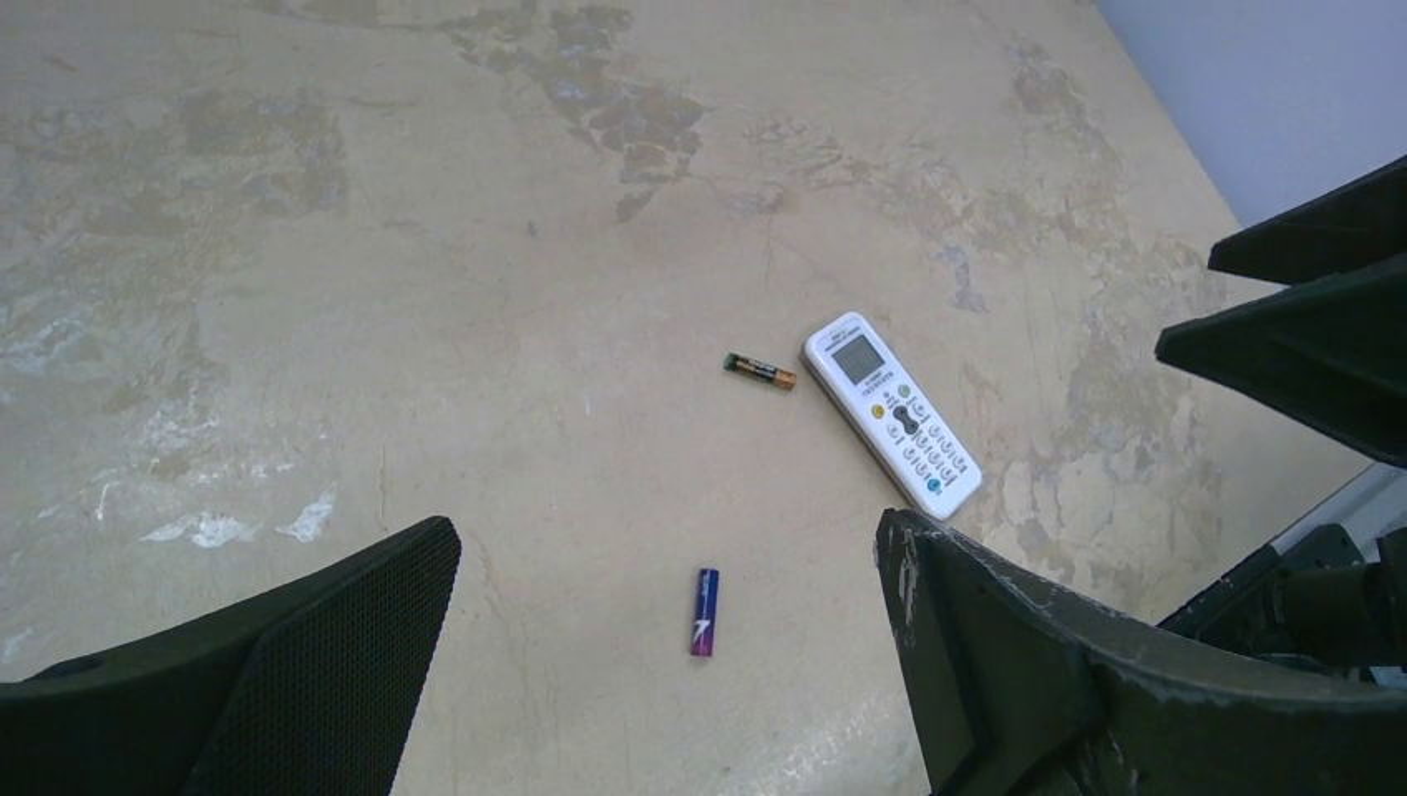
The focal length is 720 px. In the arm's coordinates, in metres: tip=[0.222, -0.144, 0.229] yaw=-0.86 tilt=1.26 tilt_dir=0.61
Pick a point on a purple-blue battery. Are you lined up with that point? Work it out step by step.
Purple-blue battery: at (705, 609)
Spot straight below the gripper: (552, 625)
Offset right in the image ≈ 0.074 m
Offset up in the image ≈ 0.010 m
Image right, in the arm's axes = (cos(yaw), sin(yaw)) = (cos(-0.86), sin(-0.86)) = (0.652, -0.758)
Image up, in the arm's axes = (-sin(yaw), cos(yaw)) = (0.758, 0.652)
Move = offset right · image right + offset up · image up = 0.074 · (0.652, -0.758) + 0.010 · (0.758, 0.652) = (0.056, -0.050) m
Target = tip + move = (0.222, -0.144) + (0.056, -0.050) = (0.278, -0.194) m
Length of the move = √(0.056² + (-0.050)²) = 0.075 m
Lined up (within 0.02 m)? 0.075 ≥ 0.02, so no
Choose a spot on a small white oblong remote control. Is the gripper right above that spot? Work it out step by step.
Small white oblong remote control: at (871, 388)
Spot straight below the gripper: (552, 625)
Offset right in the image ≈ 0.170 m
Offset up in the image ≈ 0.139 m
Image right, in the arm's axes = (cos(yaw), sin(yaw)) = (cos(-0.86), sin(-0.86)) = (0.652, -0.758)
Image up, in the arm's axes = (-sin(yaw), cos(yaw)) = (0.758, 0.652)
Move = offset right · image right + offset up · image up = 0.170 · (0.652, -0.758) + 0.139 · (0.758, 0.652) = (0.216, -0.038) m
Target = tip + move = (0.222, -0.144) + (0.216, -0.038) = (0.438, -0.182) m
Length of the move = √(0.216² + (-0.038)²) = 0.219 m
Lined up (within 0.02 m)? 0.219 ≥ 0.02, so no
